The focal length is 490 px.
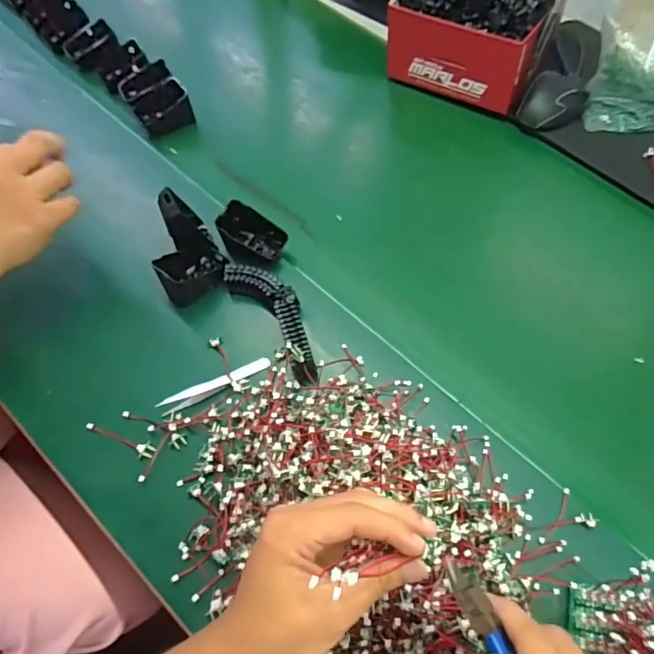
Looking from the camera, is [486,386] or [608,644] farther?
[486,386]

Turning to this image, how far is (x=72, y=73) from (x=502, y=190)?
0.638 meters

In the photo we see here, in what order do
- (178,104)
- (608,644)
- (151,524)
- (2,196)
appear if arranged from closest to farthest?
(608,644)
(151,524)
(2,196)
(178,104)

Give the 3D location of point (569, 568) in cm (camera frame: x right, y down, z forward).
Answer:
(20.0, 20.0, 34.9)

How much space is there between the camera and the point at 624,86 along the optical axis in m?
0.669

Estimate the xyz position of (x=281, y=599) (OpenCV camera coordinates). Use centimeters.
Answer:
(-2.2, 13.9, 23.4)

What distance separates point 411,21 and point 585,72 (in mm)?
285

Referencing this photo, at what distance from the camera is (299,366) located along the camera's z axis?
1.532 feet

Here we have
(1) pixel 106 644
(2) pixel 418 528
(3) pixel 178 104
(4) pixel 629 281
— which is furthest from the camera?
(3) pixel 178 104

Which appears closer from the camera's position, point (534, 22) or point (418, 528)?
point (418, 528)

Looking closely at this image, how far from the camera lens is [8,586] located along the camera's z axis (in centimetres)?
54.2

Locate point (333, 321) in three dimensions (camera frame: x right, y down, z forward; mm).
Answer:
(13, -1, 535)

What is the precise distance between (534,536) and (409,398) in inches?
6.60

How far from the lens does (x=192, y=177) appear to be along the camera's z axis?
2.277ft

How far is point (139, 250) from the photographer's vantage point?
2.069ft

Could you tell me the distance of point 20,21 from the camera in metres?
0.894

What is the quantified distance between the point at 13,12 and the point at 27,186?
1.907 feet

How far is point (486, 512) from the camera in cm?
36.6

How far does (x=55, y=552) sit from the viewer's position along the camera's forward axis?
21.56 inches

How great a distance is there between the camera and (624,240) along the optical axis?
63.2cm

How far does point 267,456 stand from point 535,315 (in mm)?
523

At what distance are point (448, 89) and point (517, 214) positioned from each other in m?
0.198

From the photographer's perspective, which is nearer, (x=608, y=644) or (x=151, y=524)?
(x=608, y=644)
